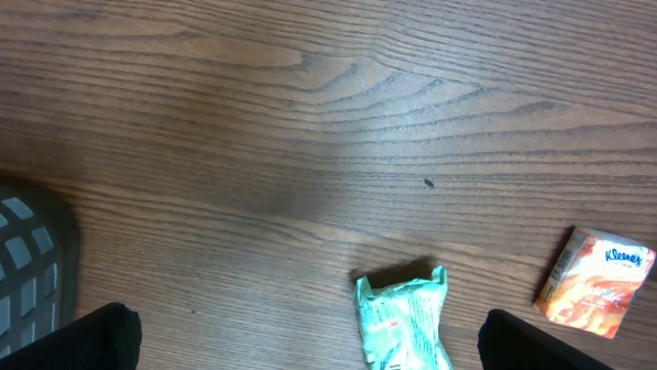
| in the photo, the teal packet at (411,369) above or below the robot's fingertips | below |
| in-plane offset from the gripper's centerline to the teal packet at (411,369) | right by 3.3 inches, then down by 6.9 inches |
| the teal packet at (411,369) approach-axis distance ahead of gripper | 4.9 inches |
